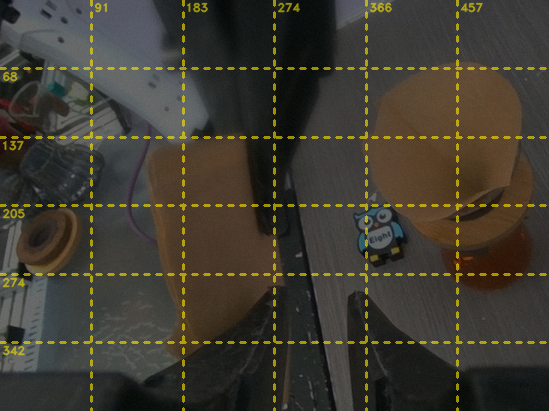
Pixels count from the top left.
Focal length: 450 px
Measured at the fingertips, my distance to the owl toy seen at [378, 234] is 37cm.
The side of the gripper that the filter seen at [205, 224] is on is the left.
